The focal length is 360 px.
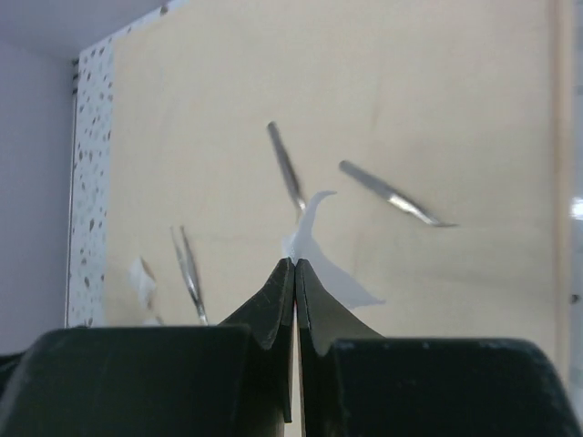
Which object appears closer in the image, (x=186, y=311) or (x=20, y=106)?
(x=186, y=311)

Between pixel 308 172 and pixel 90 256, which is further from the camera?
pixel 90 256

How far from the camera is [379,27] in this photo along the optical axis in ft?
1.015

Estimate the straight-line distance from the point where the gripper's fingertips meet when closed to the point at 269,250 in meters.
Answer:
0.233

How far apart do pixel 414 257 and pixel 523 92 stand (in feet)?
0.459

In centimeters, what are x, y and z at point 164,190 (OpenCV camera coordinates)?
(-18.5, -4.6, 49.2)

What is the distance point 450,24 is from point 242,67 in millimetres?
227

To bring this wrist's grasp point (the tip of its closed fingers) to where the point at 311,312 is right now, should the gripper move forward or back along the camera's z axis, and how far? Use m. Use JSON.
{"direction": "back", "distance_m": 0.061}

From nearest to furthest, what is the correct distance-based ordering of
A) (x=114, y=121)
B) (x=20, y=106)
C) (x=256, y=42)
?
(x=256, y=42) < (x=114, y=121) < (x=20, y=106)

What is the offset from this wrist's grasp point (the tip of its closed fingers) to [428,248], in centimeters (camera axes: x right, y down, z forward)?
(10.4, 0.2, 13.3)

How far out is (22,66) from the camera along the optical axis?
676 mm

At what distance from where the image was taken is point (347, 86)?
32.8 centimetres

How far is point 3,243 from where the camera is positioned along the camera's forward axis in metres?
0.661

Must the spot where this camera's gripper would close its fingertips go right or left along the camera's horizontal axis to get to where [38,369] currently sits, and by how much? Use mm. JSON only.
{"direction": "left", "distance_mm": 22}

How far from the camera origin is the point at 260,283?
1.264 feet

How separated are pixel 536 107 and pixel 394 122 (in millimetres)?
101

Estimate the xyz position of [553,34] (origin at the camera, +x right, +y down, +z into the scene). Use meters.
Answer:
(0.168, -0.126, 0.234)

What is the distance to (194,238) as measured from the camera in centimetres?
45.2

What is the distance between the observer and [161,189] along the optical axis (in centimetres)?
49.7

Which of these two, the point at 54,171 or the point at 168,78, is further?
the point at 54,171

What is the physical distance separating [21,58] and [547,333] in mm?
909

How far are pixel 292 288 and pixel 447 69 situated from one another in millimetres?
246

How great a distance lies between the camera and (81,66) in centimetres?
66.6

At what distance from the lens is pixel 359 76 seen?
32.0 cm

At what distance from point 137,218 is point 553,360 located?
516 millimetres

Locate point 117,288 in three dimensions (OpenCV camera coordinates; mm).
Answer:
(-286, 101, 562)

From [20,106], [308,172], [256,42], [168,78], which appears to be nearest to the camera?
[308,172]
